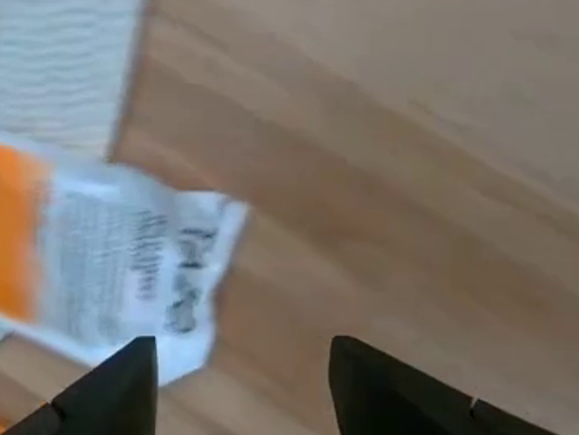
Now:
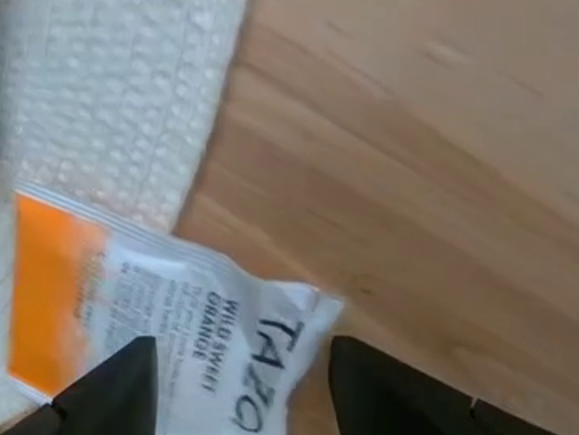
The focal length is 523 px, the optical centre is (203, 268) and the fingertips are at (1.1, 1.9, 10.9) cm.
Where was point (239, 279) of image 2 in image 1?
[162, 194]
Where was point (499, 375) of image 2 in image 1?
[376, 259]
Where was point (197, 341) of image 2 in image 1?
[135, 255]
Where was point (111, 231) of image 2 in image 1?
[55, 164]
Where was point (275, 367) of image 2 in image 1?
[199, 269]
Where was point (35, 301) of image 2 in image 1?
out of view
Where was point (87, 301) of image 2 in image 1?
[40, 229]
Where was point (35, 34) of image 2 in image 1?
out of view
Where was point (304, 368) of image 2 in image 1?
[223, 267]
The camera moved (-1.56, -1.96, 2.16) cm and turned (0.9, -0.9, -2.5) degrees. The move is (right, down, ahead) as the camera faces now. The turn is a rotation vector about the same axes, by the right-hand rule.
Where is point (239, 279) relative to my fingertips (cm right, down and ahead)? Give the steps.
In image 1: (162, 194)
Lens distortion: small
With the camera's turn undone = (162, 194) rotated by (-0.9, 0.9, 2.5) degrees = (173, 201)
Disparity in y = 201 - 279 = -78 px
Pixels from centre = 201 - 268 = -67 px
Depth = (focal length * move down - pixels from centre * move ahead) / disparity = (523 * (-1.96) - (-67) * 2.16) / (-78) = (-1025.08 - (-144.72)) / (-78) = -880.36 / (-78) = 11.3 cm
Right of the camera = (x - centre x) * depth / focal length = (239 - 203) * 11.3 / 523 = 0.8 cm
Down from the camera = (y - centre y) * depth / focal length = (279 - 268) * 11.3 / 523 = 0.2 cm
From the fingertips = (right, down, depth) - fingertips = (0.8, 0.2, 11.3) - (1.1, 1.9, 10.9) = (-0.3, -1.7, 0.4) cm
Between the fingers? maybe
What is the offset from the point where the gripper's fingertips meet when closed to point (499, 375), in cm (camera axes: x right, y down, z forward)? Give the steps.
In image 1: (376, 259)
Lens distortion: small
With the camera's turn undone = (376, 259) rotated by (-0.9, 0.9, 2.5) degrees = (385, 275)
Disparity in x = 385 - 499 = -114 px
Pixels from centre = 385 - 203 = 182 px
Depth = (focal length * move right - pixels from centre * move ahead) / disparity = (523 * (-1.56) - 182 * 2.16) / (-114) = (-815.88 - 393.12) / (-114) = -1209 / (-114) = 10.6 cm
Right of the camera = (x - centre x) * depth / focal length = (499 - 203) * 10.6 / 523 = 6.0 cm
Down from the camera = (y - centre y) * depth / focal length = (375 - 268) * 10.6 / 523 = 2.2 cm
From the fingertips = (right, down, depth) - fingertips = (6.0, 2.2, 10.6) - (1.1, 1.9, 10.9) = (4.9, 0.3, -0.3) cm
Between the fingers? no
